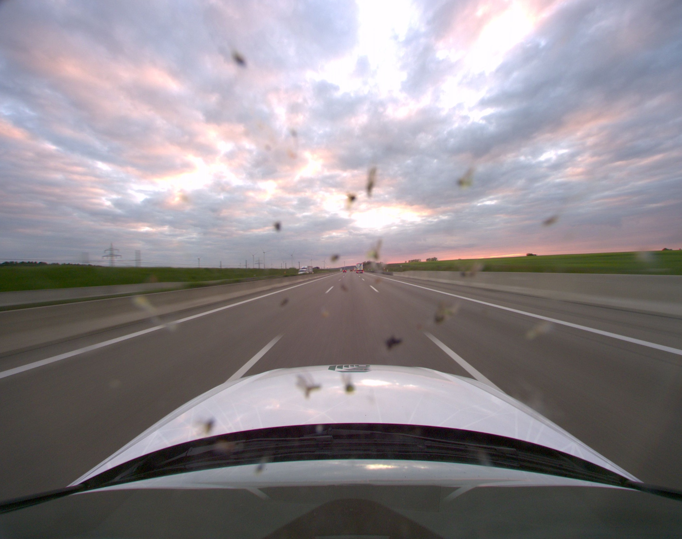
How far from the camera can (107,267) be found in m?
33.0

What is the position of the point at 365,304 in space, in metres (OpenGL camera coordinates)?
(0.80, -1.52, -10.61)

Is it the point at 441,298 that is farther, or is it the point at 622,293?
the point at 441,298

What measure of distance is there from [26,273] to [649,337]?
40.9m

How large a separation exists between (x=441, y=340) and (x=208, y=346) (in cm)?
467

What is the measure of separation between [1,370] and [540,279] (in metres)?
17.3

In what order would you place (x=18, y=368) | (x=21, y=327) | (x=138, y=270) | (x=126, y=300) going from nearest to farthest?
(x=18, y=368), (x=21, y=327), (x=126, y=300), (x=138, y=270)

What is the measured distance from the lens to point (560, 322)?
673 cm

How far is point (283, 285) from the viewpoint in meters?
24.2

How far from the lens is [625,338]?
5.14 meters

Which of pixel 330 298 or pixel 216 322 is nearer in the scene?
pixel 216 322

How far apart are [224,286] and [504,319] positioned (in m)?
12.5

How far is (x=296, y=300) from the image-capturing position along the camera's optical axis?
12353mm

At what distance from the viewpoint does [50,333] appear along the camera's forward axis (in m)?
5.50

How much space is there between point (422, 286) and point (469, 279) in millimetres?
3605

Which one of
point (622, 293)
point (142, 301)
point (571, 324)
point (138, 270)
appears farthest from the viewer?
point (138, 270)

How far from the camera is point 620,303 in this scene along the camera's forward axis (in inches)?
341

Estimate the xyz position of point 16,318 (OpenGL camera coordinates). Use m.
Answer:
(-6.55, -0.98, -5.07)

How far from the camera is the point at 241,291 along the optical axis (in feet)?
49.7

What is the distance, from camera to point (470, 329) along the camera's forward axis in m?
6.09

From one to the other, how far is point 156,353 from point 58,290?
26.7 m

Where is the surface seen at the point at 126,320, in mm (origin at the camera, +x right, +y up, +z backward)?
(-6268, -1487, -7311)

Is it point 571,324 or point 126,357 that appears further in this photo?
point 571,324
